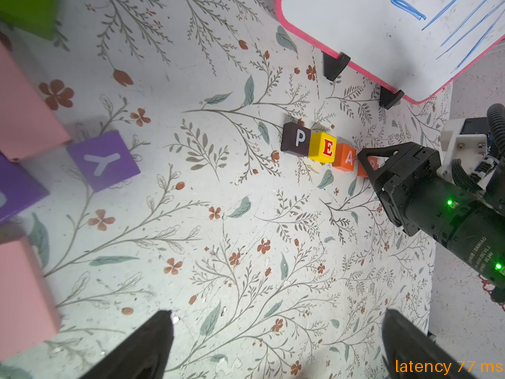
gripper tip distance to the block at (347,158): 24.4 cm.
